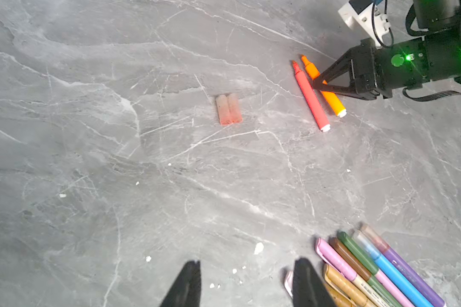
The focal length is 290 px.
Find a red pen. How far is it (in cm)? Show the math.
Pixel: (304, 84)
Edges: (293, 61), (326, 131)
Size in pixels = sqrt((326 - 293)^2 + (131 - 61)^2) = 77 px
Real size: about 12.2 cm
Depth = focal length * real size / size in pixels = 290 * 12.2 / 77 = 45.9 cm
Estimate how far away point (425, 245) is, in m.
0.411
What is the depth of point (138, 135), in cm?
34.0
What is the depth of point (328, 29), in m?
0.562
